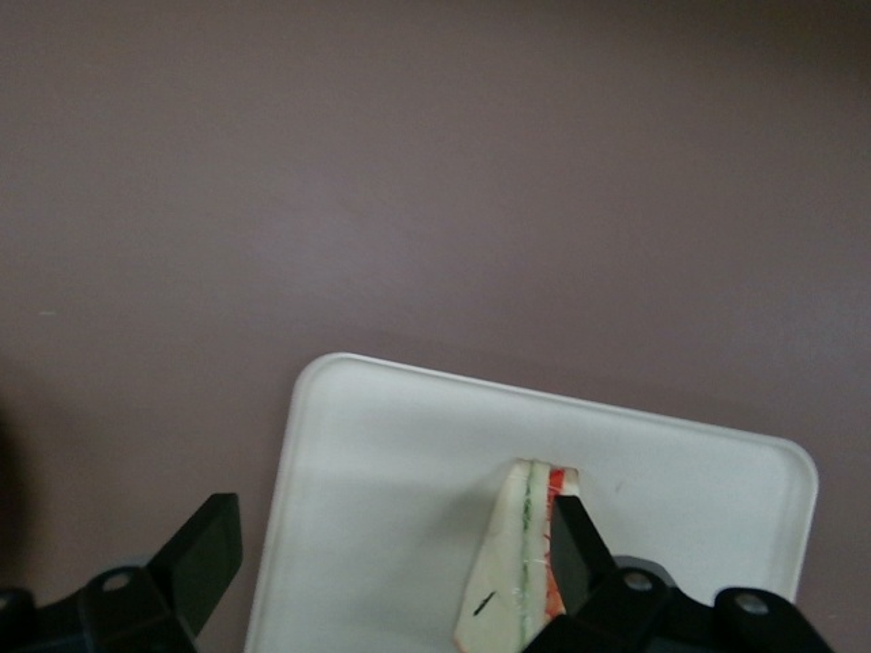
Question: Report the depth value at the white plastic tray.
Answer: Around 373 millimetres

